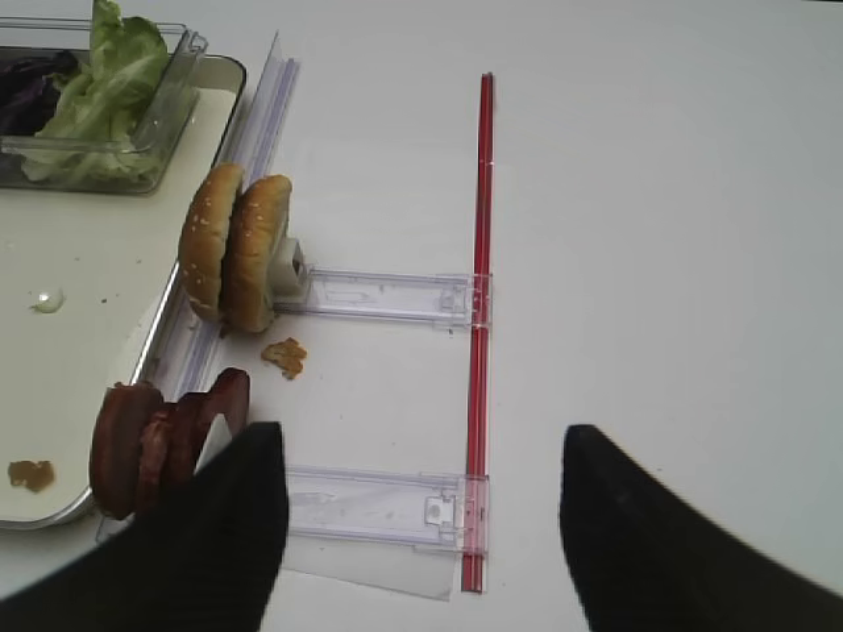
The side-to-side move that centers the gripper on the crumb near (283, 356) is 7.0 cm to the left.
Projected onto the approach axis, the distance from the fingertips to the patties near (146, 441) comes to 11.1 cm.
From the hand's current position, the patties near (146, 441) are to the left.
Ignoring sideways offset, the crumb near (283, 356) is ahead of the fingertips along the tool axis by 19.4 cm.
